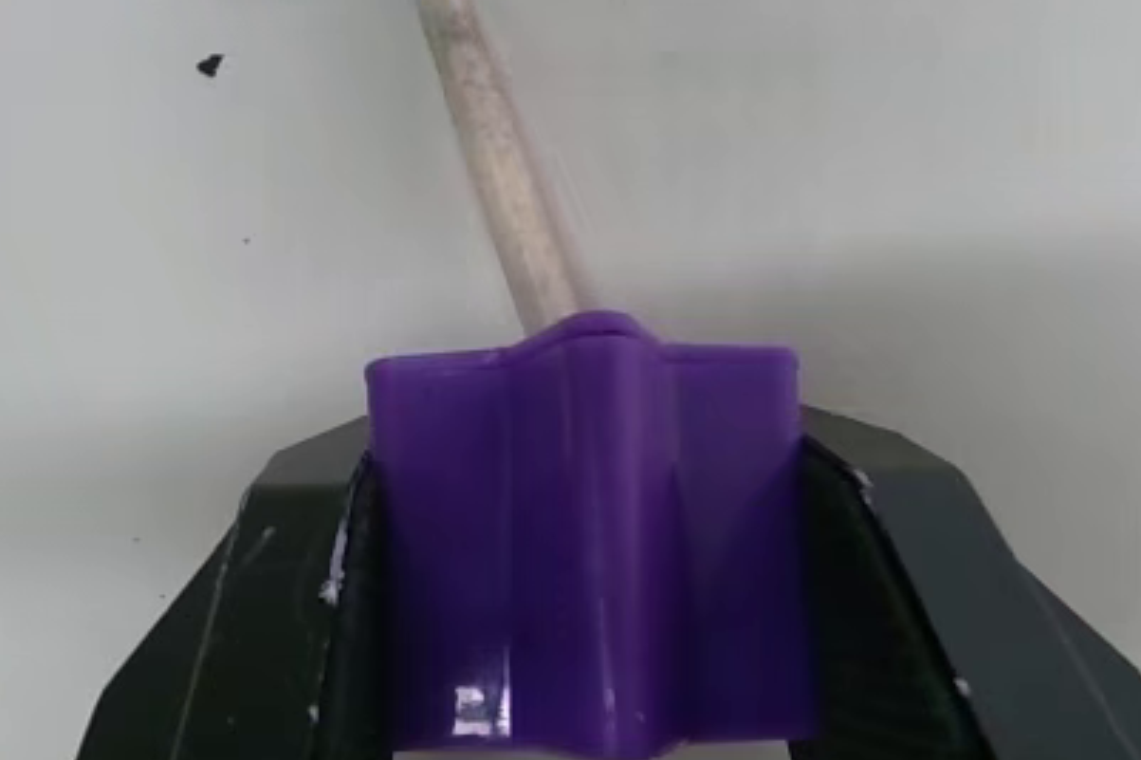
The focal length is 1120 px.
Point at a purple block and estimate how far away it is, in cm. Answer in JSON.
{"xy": [590, 476], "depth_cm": 7.7}
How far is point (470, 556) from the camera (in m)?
0.08
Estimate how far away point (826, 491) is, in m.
0.08
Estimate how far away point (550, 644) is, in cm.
7.8
